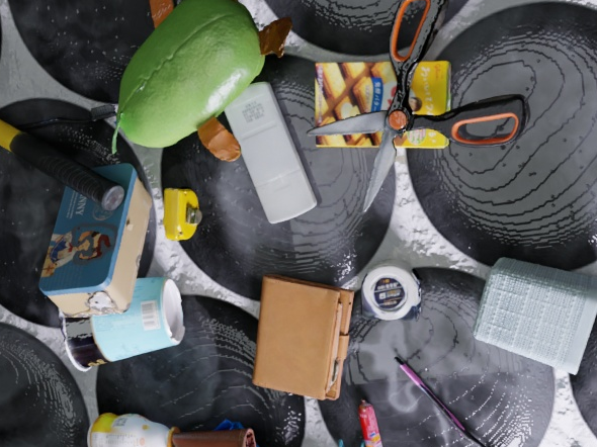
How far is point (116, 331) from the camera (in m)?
1.02
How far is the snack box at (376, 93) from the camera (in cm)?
96.8
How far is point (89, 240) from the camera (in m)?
1.00
